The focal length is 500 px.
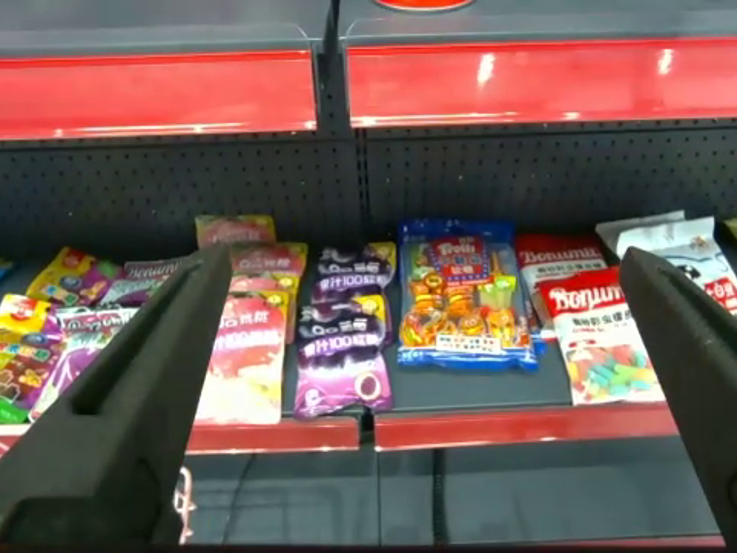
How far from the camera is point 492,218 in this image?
2.338 feet

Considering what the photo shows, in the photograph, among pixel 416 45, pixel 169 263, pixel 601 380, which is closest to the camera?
pixel 416 45

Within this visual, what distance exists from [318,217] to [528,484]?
0.602 metres

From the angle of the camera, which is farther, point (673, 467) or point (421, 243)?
point (673, 467)

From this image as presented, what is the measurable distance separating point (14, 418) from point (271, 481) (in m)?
0.422

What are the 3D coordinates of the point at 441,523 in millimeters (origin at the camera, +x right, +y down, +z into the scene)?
(128, 423, 830)

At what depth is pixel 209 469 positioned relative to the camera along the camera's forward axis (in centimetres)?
88.4

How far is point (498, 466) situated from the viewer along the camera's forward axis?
88.5 centimetres

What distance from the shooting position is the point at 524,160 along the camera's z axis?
0.645 meters

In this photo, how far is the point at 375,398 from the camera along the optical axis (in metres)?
0.552

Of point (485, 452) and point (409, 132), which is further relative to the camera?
point (485, 452)

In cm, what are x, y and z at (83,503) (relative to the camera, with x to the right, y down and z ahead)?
(-4.0, 3.2, 7.0)

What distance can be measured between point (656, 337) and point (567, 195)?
63.2 centimetres

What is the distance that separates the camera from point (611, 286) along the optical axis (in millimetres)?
594

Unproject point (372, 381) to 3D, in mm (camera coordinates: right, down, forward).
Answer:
(7, 121, 563)

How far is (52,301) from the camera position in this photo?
2.255 ft

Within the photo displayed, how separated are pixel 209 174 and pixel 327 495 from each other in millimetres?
566

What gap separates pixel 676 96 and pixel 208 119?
0.797 ft

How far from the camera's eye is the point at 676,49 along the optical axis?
0.238 m

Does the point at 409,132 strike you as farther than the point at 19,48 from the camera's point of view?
Yes

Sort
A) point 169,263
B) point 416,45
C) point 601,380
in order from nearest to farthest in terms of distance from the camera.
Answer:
point 416,45 → point 601,380 → point 169,263

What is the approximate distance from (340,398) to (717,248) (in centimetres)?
53.4

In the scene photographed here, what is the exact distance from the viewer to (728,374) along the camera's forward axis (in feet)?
0.269
